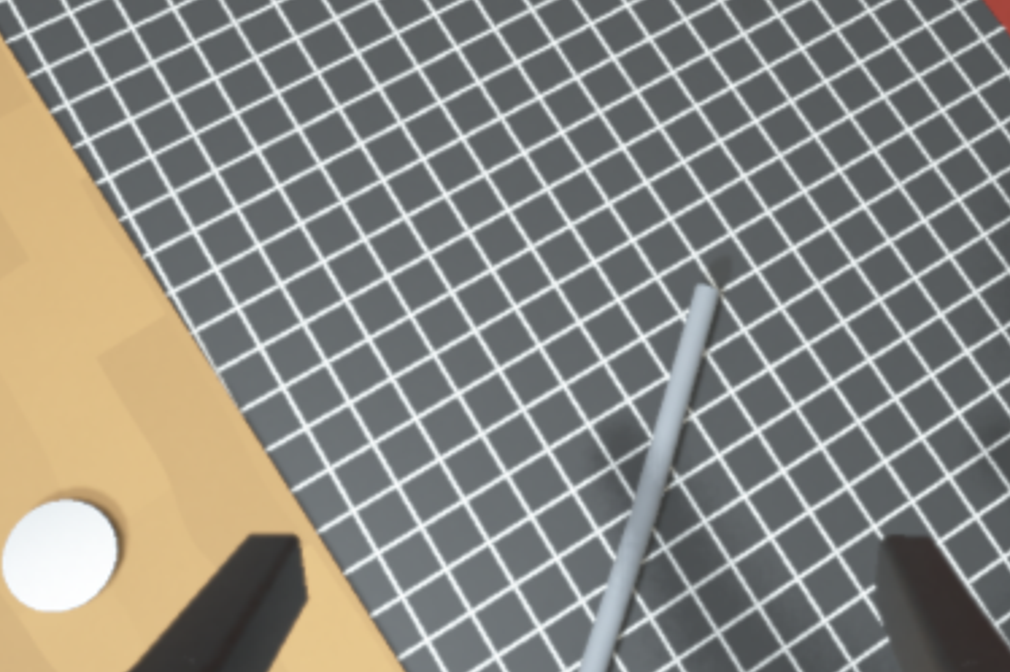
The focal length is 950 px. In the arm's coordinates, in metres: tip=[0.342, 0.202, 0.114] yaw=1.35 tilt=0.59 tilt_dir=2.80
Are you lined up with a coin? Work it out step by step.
Coin: at (60, 554)
Going straight down, the gripper lands at: (573, 570)
Error right in the image ≈ -0.099 m
Error up in the image ≈ 0.002 m
Image right, in the arm's axes = (cos(yaw), sin(yaw)) = (cos(1.35), sin(1.35)) = (0.219, 0.976)
Image up, in the arm's axes = (-sin(yaw), cos(yaw)) = (-0.976, 0.219)
Move = error right × image right + error up × image up = -0.099 × (0.219, 0.976) + 0.002 × (-0.976, 0.219) = (-0.024, -0.096) m
Goal = tip + move = (0.342, 0.202) + (-0.024, -0.096) = (0.318, 0.106) m
Length of the move = √((-0.024)² + (-0.096)²) = 0.099 m
Lined up (within 0.02 m)? 0.099 ≥ 0.02, so no
